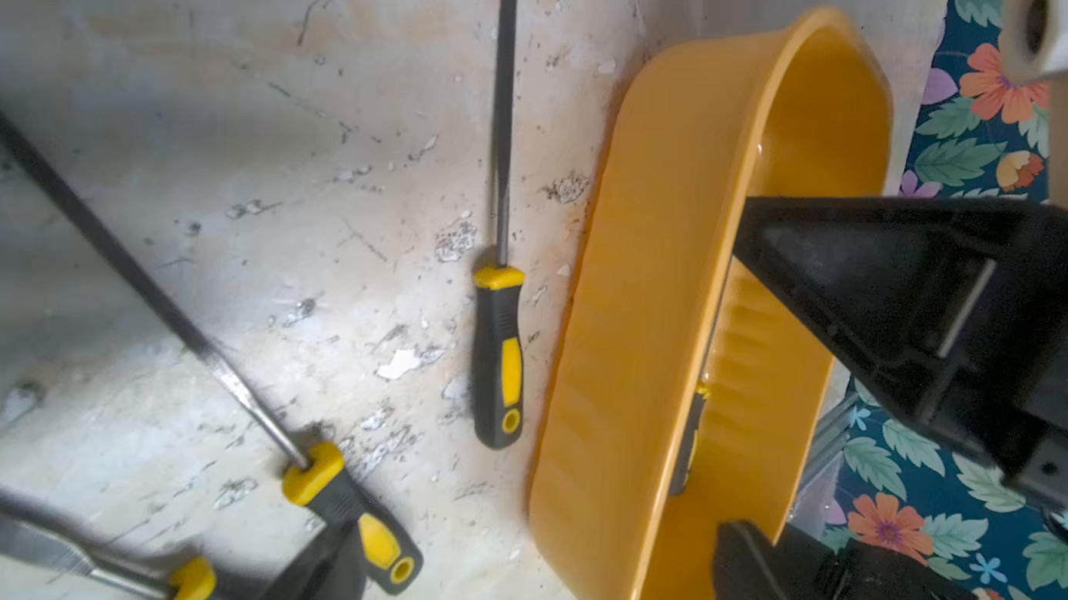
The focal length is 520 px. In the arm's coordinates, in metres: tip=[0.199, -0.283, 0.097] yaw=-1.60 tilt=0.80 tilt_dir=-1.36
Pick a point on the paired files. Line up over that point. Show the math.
Paired files: at (321, 479)
Spot straight below the gripper: (344, 374)
Offset right in the image ≈ -0.014 m
Offset up in the image ≈ -0.020 m
Image right, in the arm's axes = (cos(yaw), sin(yaw)) = (cos(-1.60), sin(-1.60)) = (-0.029, -1.000)
Image up, in the arm's axes = (-sin(yaw), cos(yaw)) = (1.000, -0.029)
Move = offset right × image right + offset up × image up = -0.014 × (-0.029, -1.000) + (-0.020) × (1.000, -0.029) = (-0.020, 0.015) m
New position = tip + move = (0.199, -0.283) + (-0.020, 0.015) = (0.179, -0.268) m
Length of the move = √((-0.020)² + 0.015²) = 0.025 m
Lined up before the move (within 0.02 m)? 0.025 ≥ 0.02, so no
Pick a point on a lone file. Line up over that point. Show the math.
Lone file: at (499, 351)
Spot straight below the gripper: (344, 374)
Offset right in the image ≈ 0.046 m
Offset up in the image ≈ -0.005 m (as if seen from straight overhead; perspective puts the point's pixel above the landing spot)
Image right, in the arm's axes = (cos(yaw), sin(yaw)) = (cos(-1.60), sin(-1.60)) = (-0.029, -1.000)
Image up, in the arm's axes = (-sin(yaw), cos(yaw)) = (1.000, -0.029)
Move = offset right × image right + offset up × image up = 0.046 × (-0.029, -1.000) + (-0.005) × (1.000, -0.029) = (-0.006, -0.046) m
New position = tip + move = (0.199, -0.283) + (-0.006, -0.046) = (0.193, -0.329) m
Length of the move = √((-0.006)² + (-0.046)²) = 0.046 m
Lined up before the move (within 0.02 m)? 0.046 ≥ 0.02, so no
